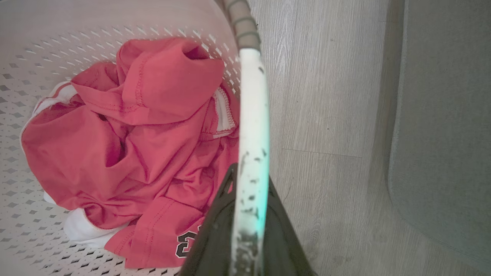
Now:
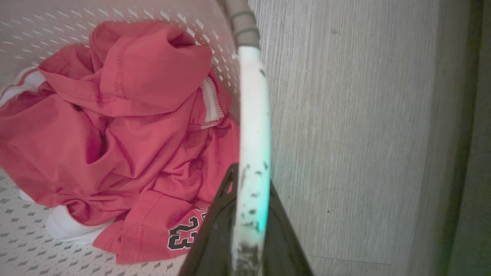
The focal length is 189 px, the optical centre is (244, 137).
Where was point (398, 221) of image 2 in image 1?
[362, 131]
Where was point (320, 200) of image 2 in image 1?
[322, 121]
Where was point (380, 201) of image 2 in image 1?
[353, 121]
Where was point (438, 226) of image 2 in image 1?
[383, 134]
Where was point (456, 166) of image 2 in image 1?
[391, 104]
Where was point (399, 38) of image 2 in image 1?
[363, 43]
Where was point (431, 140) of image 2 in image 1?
[378, 91]
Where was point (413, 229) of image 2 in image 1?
[370, 135]
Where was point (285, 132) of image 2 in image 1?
[306, 87]
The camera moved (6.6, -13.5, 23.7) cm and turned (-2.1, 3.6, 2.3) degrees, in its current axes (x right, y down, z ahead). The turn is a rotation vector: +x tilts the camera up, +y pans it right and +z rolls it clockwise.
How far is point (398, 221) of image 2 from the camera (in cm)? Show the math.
In image 1: (362, 131)
Lens distortion: small
With the camera's turn undone = (362, 131) rotated by (2.1, -3.6, -2.3) degrees = (346, 120)
Parallax in y = 120 − 221 = -101 px
Pixels from centre = 120 − 137 = -17 px
Depth = (focal length × move down − pixels from centre × move ahead) / parallax = (189 × (-13.5) − (-17) × 23.7) / (-101) = (-2551.5 − (-402.9)) / (-101) = -2148.6 / (-101) = 21.3 cm
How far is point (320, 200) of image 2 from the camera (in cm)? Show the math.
In image 1: (322, 121)
Lens distortion: small
With the camera's turn undone = (322, 121) rotated by (2.1, -3.6, -2.3) degrees = (308, 112)
Parallax in y = 112 − 200 = -88 px
Pixels from centre = 112 − 137 = -25 px
Depth = (focal length × move down − pixels from centre × move ahead) / parallax = (189 × (-13.5) − (-25) × 23.7) / (-88) = (-2551.5 − (-592.5)) / (-88) = -1959 / (-88) = 22.3 cm
